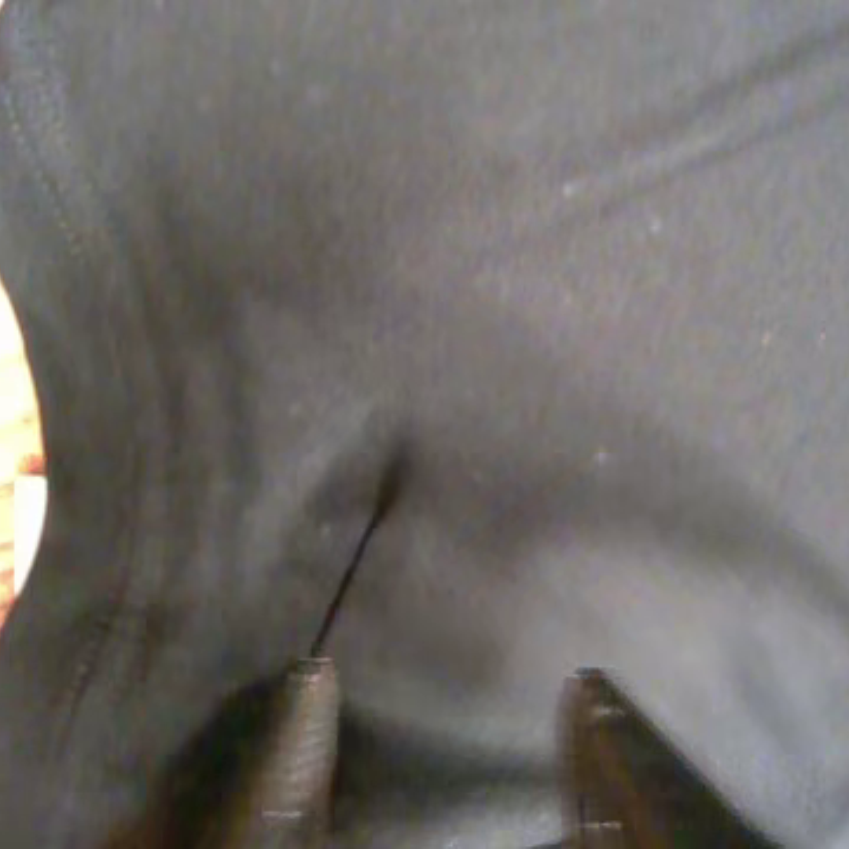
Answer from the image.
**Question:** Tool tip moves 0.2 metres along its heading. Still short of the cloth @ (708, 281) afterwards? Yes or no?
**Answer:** No.

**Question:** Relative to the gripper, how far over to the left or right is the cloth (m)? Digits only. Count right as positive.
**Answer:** +0.063

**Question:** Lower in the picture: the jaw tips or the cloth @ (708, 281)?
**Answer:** The jaw tips.

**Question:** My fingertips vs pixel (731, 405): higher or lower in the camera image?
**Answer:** Lower.

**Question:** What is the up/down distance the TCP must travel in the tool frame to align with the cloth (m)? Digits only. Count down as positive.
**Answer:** -0.022

